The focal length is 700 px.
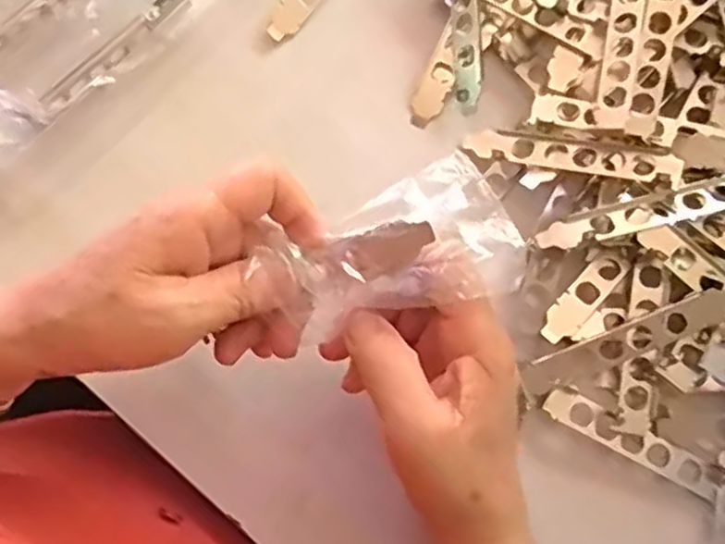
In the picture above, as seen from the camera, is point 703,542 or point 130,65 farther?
point 130,65

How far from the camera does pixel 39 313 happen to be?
0.288 metres

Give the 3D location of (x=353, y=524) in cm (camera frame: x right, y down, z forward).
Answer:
(-0.5, 13.6, 37.9)

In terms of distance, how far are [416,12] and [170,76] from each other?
0.513 ft

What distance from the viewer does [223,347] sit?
33.5 cm

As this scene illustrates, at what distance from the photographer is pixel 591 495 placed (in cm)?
37.7

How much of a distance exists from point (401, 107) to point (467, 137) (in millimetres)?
44

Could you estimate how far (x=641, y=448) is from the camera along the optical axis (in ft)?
1.240

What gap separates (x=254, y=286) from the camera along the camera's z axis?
30.9 centimetres

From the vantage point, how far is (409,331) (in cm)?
35.2

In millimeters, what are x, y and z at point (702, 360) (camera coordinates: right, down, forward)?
(177, 46, 367)

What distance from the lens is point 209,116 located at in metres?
0.429

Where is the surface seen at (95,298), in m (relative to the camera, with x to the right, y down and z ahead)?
(-0.107, 0.011, 0.283)

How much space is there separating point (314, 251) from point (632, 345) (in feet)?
0.595

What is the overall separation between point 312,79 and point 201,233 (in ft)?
0.583

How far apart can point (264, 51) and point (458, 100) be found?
123mm

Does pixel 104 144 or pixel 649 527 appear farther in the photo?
pixel 104 144

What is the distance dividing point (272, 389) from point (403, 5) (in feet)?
0.813

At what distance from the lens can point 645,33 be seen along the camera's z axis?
39.2cm

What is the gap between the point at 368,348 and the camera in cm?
30.7
